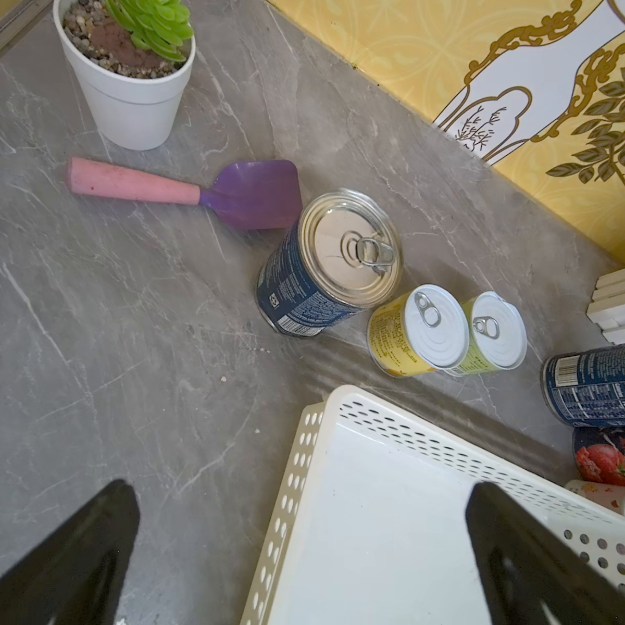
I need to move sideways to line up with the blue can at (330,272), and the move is 1 in right.
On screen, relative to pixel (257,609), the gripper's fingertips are higher.
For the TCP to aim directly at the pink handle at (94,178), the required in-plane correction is 6 in left and 2 in up.
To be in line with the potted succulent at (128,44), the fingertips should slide 5 in left.
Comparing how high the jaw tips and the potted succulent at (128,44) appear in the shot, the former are lower.
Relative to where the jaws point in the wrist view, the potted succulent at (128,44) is 5 in up.
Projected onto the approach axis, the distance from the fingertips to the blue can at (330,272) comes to 6 in.
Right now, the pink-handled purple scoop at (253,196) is 11 in from the gripper tips.
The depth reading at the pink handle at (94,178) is 11 in.
